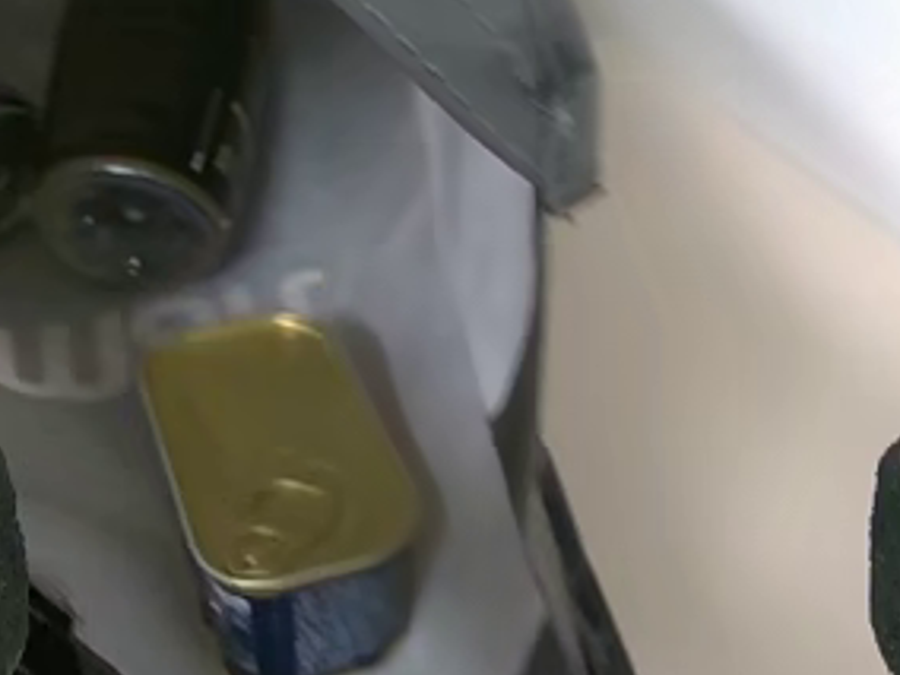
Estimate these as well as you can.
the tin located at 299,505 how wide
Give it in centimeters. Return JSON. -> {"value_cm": 5.8}
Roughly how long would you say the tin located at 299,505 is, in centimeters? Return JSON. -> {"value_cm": 10.3}
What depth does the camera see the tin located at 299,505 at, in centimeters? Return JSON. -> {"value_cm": 31.4}
